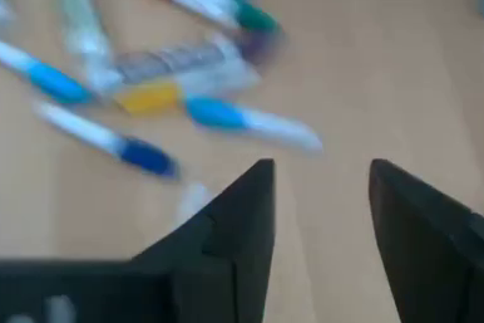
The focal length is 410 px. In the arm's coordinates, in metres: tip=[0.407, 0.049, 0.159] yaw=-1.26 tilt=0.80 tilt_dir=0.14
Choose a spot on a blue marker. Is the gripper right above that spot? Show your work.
Blue marker: pixel (47, 78)
Where the gripper would land: (252, 250)
Gap right in the image ≈ -0.131 m
Gap up in the image ≈ 0.093 m
Image right, in the arm's axes = (cos(yaw), sin(yaw)) = (cos(-1.26), sin(-1.26)) = (0.306, -0.952)
Image up, in the arm's axes = (-sin(yaw), cos(yaw)) = (0.952, 0.306)
Move = gap right * image right + gap up * image up = -0.131 * (0.306, -0.952) + 0.093 * (0.952, 0.306) = (0.048, 0.153) m
Goal = tip + move = (0.407, 0.049) + (0.048, 0.153) = (0.455, 0.202) m
Distance to move = sqrt(0.048^2 + 0.153^2) = 0.160 m
Lined up (within 0.02 m)? 0.160 >= 0.02, so no
